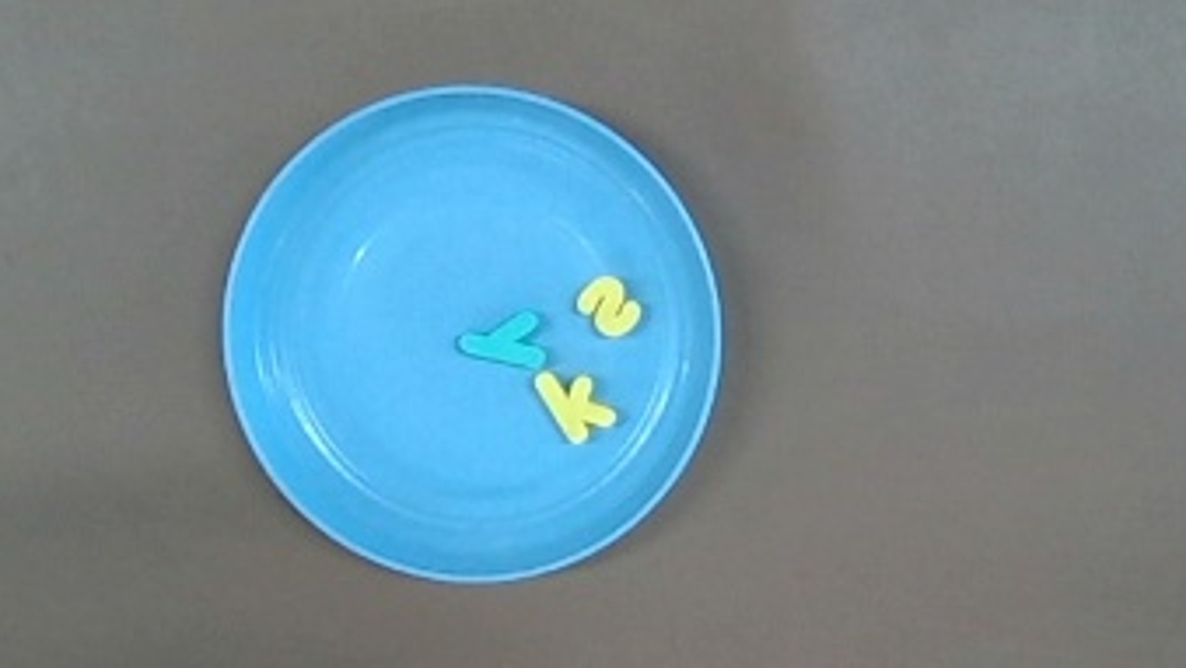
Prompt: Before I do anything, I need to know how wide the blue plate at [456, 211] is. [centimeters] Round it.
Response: 20 cm

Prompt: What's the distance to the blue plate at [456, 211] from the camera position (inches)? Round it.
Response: 22 in

